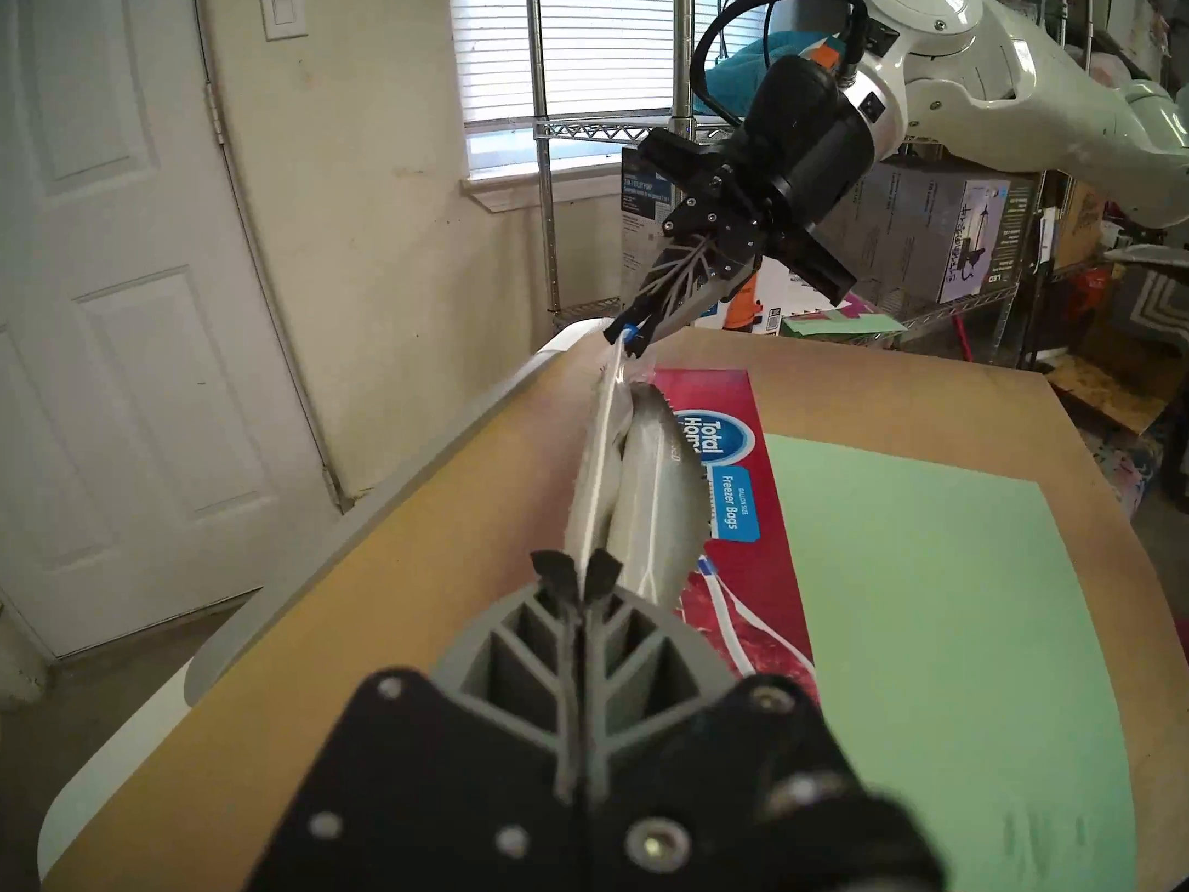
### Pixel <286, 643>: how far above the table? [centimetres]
0.0 centimetres

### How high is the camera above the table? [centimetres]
21.3 centimetres

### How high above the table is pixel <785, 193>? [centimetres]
17.4 centimetres

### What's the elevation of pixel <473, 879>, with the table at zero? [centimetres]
15.2 centimetres

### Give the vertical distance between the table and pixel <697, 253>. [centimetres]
14.0 centimetres

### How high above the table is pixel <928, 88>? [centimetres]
23.3 centimetres

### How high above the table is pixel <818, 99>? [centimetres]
21.9 centimetres

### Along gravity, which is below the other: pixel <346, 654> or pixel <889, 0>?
pixel <346, 654>

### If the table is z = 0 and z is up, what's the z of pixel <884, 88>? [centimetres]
22.9 centimetres

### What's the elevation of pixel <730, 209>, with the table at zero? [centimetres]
16.2 centimetres

